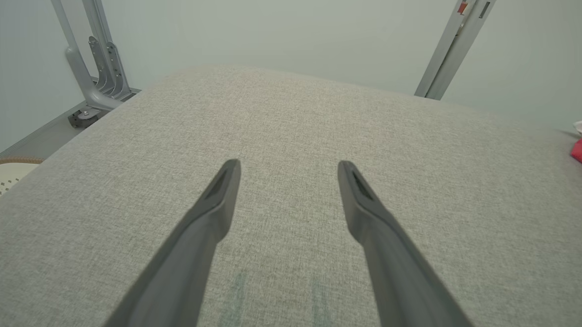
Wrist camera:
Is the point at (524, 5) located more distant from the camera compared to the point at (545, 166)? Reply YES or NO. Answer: YES
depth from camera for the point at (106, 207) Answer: 7.1 inches
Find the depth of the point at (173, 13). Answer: 25.9 inches
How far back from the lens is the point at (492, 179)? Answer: 9.6 inches
